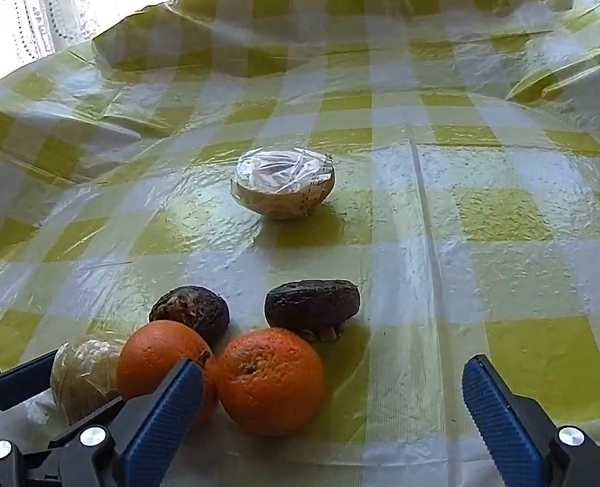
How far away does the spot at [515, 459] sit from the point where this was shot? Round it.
The spot at [515, 459] sits about 6 centimeters away.

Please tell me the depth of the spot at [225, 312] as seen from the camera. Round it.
The depth is 17 centimeters.

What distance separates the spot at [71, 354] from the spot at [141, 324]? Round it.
roughly 5 centimeters

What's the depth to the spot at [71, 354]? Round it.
Looks like 14 centimeters.

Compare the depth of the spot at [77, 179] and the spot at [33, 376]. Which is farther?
The spot at [77, 179], it's more distant.

